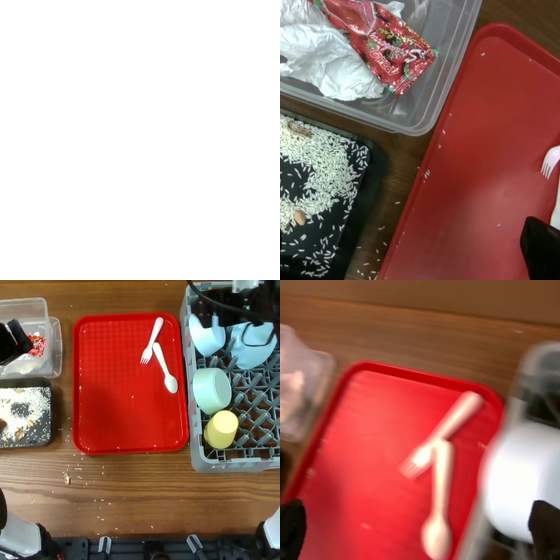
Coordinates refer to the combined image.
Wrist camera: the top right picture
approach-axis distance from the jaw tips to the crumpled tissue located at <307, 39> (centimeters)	17
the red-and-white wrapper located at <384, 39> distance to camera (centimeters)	23
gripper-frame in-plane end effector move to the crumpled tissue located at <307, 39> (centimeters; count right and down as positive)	-8, -6
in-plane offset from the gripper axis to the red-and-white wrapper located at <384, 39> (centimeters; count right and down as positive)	-1, -5
